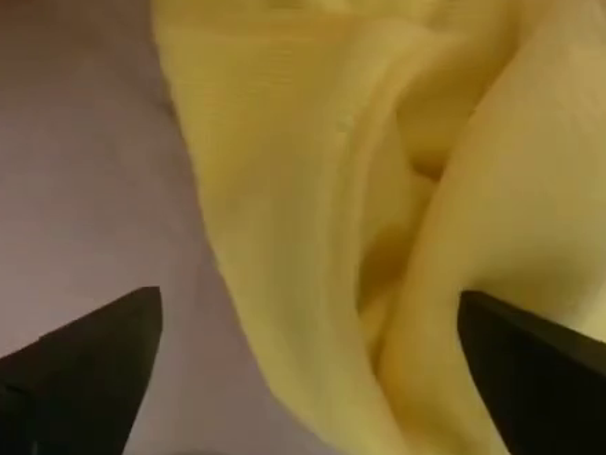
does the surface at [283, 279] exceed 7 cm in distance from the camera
yep
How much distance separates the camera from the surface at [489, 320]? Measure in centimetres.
~9.6 cm
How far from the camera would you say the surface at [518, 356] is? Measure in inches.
~3.4 in
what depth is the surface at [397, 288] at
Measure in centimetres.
~12.3 cm
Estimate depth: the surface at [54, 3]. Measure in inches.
~4.8 in
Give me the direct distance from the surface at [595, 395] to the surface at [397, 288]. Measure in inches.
~2.2 in
